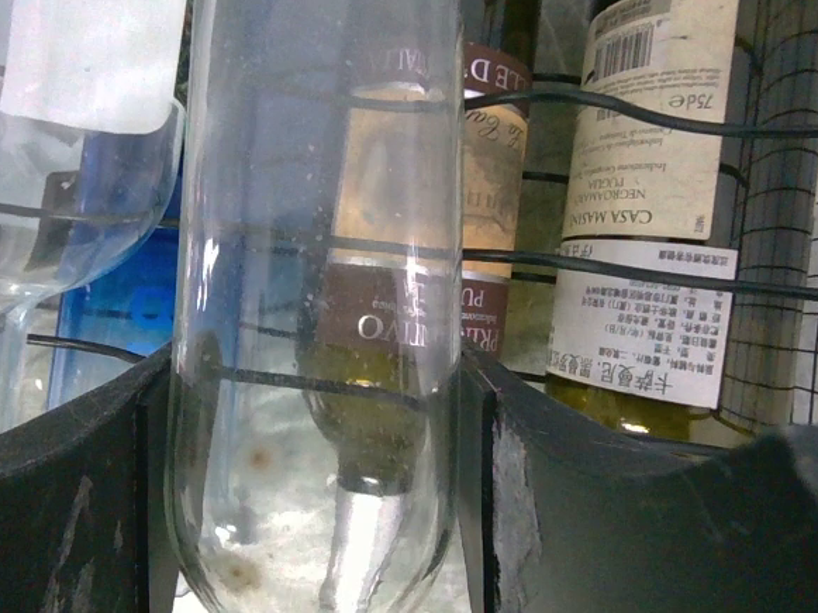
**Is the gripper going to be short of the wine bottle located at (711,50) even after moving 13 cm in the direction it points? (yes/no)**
no

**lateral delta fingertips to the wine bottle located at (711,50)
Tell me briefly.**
My estimate is 11.0 cm right.

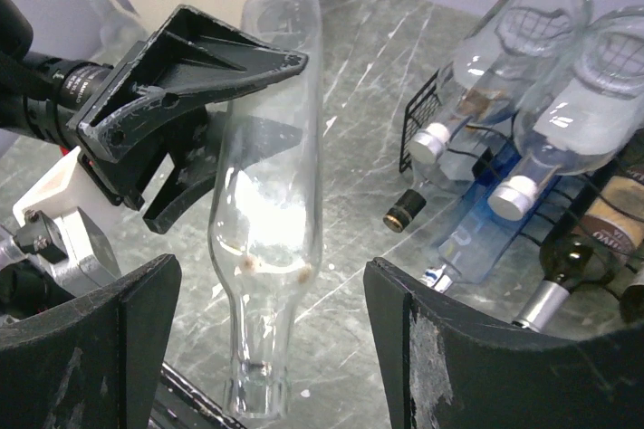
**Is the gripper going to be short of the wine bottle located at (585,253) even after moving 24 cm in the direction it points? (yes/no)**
no

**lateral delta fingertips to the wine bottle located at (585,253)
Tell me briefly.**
My estimate is 31.9 cm right.

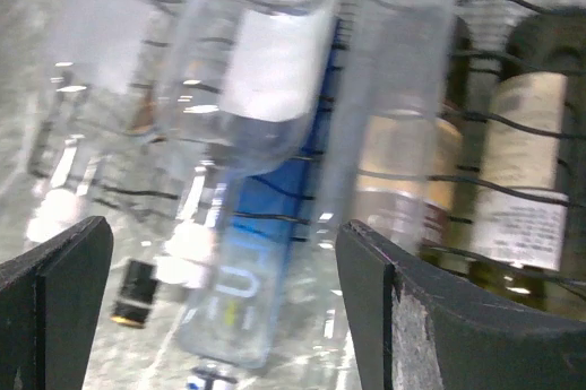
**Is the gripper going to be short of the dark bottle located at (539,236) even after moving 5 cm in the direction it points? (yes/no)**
yes

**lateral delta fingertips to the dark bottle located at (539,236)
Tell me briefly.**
My estimate is 17.6 cm right.

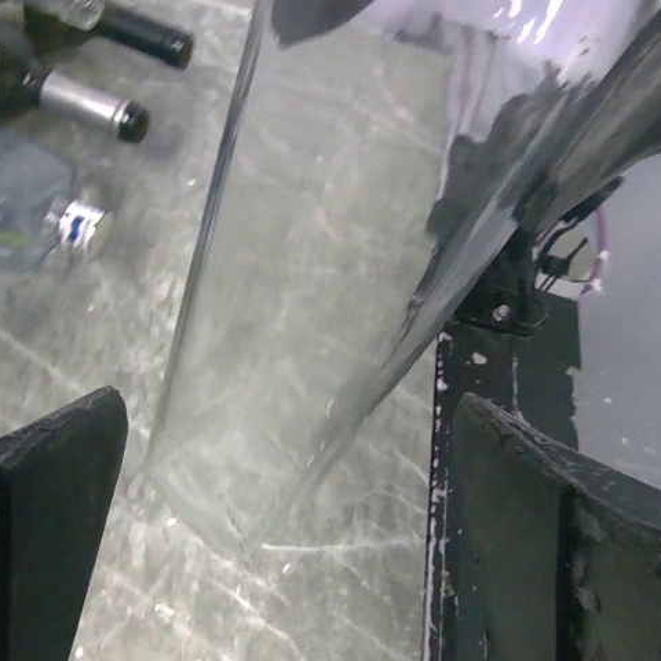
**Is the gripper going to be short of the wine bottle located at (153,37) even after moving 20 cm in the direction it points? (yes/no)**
yes

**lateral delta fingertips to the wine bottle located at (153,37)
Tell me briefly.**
My estimate is 12.0 cm left.

